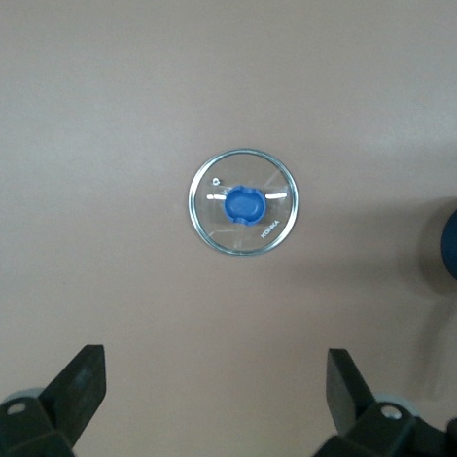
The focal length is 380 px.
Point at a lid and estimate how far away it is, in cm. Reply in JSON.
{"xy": [242, 202], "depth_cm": 54.1}
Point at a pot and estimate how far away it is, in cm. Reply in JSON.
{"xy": [455, 246], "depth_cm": 57.2}
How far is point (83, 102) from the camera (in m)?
0.583
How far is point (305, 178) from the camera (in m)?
0.603
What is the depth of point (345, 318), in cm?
63.3
